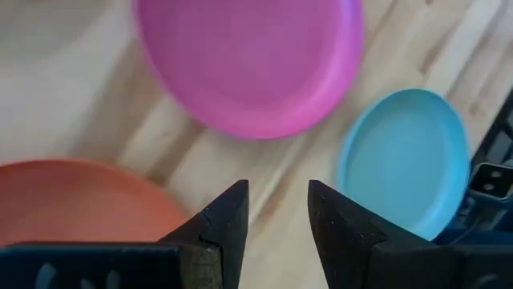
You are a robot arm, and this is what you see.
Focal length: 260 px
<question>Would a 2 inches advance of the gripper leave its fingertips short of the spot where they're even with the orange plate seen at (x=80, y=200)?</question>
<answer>yes</answer>
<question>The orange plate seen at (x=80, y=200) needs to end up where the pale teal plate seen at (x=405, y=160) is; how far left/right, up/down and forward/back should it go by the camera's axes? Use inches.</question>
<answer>12.3 inches right, then 1.0 inches up, then 4.2 inches forward</answer>
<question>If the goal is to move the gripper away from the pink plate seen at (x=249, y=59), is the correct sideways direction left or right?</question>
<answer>right</answer>
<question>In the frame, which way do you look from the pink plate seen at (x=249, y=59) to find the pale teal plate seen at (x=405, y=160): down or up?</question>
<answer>down</answer>
